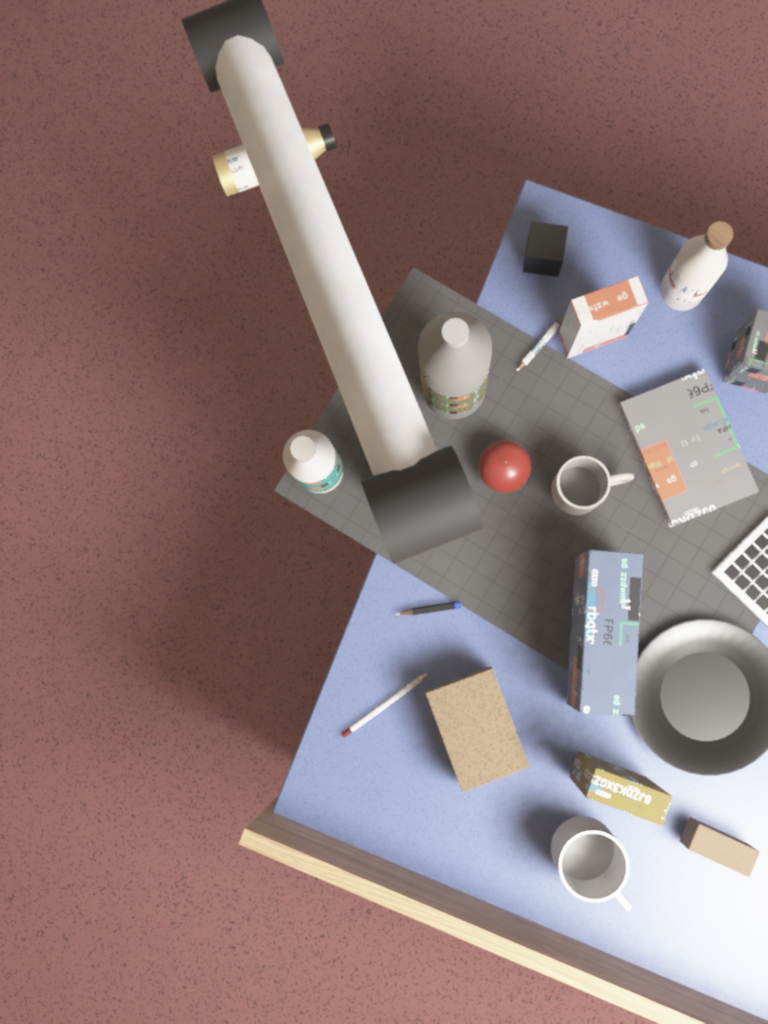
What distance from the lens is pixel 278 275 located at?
2.281 metres

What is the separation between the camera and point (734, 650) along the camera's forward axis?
1.565 metres

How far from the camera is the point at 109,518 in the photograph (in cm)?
225.2

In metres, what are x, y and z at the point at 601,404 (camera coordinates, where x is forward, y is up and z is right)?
(1.616, 0.147, 0.298)

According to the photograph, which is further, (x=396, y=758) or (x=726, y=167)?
(x=726, y=167)

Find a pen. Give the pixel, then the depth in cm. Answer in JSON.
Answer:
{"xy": [383, 705], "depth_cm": 158.7}

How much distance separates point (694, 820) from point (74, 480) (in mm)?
1319

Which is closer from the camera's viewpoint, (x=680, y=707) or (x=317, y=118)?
(x=680, y=707)

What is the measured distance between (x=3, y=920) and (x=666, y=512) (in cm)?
145.2

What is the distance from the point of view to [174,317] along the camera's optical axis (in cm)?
228.4

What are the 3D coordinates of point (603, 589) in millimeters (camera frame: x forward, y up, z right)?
(1432, -94, 266)

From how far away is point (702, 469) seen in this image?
1579mm

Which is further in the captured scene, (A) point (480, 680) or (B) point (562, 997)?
(B) point (562, 997)

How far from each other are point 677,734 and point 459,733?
29.8 centimetres

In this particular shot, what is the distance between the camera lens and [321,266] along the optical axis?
0.955 metres

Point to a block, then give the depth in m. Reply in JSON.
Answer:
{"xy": [545, 249], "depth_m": 1.572}

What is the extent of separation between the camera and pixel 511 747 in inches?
58.98

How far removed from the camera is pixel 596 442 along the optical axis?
1611 millimetres

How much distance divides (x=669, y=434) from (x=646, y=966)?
700mm
